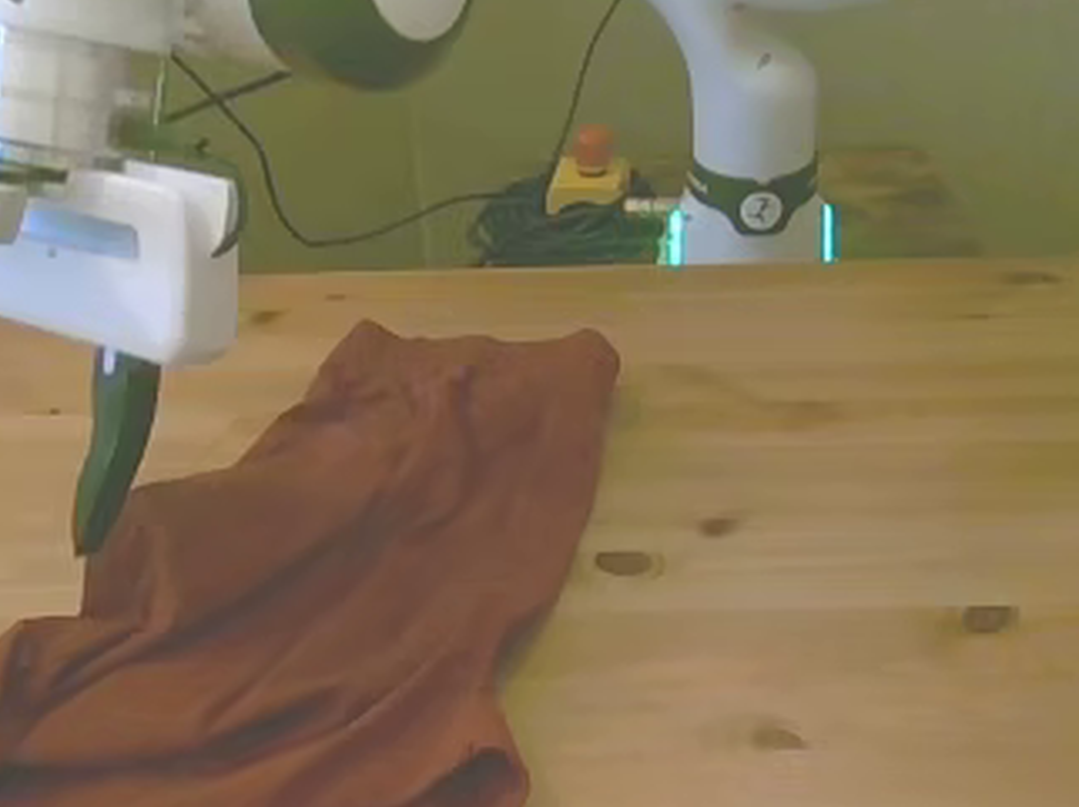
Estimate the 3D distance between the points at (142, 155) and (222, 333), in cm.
8.3
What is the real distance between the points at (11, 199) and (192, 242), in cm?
10.2
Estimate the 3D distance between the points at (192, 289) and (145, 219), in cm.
3.5
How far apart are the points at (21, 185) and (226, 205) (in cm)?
9.2
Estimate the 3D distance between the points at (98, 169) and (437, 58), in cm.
15.2
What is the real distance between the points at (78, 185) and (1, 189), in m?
0.049
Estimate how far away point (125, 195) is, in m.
0.546
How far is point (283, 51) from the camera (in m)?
0.564
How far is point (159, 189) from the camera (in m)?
0.539
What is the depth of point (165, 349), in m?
0.545
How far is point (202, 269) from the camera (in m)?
0.546
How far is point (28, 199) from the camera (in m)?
0.575
